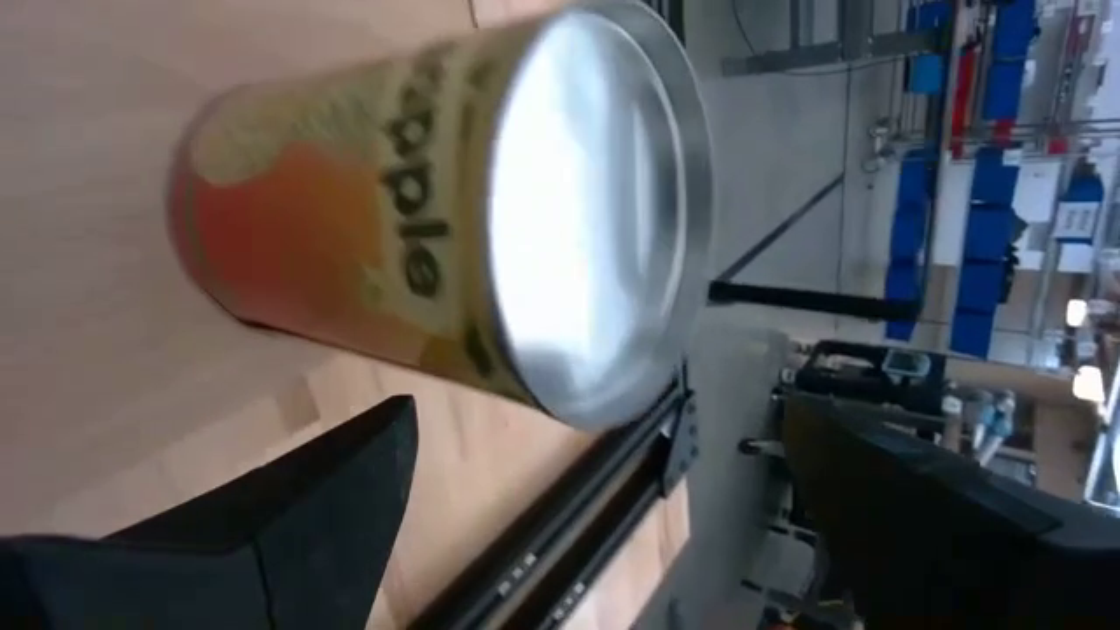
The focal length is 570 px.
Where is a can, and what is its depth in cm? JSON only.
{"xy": [441, 200], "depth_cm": 8.0}
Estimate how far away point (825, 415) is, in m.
0.09
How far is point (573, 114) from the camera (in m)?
0.09
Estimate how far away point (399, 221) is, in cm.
8.6
